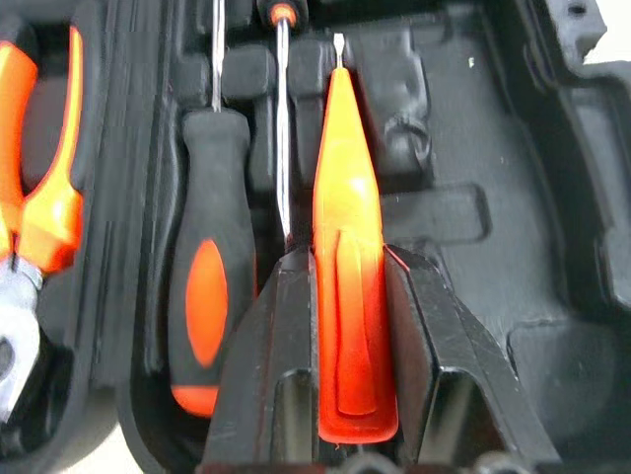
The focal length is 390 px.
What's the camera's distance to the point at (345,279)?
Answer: 0.085 metres
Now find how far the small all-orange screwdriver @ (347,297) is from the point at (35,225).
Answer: 0.098 metres
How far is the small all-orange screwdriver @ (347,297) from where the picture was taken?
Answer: 0.084 metres
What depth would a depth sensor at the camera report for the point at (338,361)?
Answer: 0.080 metres
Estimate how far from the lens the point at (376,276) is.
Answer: 0.087 metres
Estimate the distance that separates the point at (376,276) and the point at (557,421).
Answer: 0.066 metres
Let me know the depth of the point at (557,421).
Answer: 0.102 metres
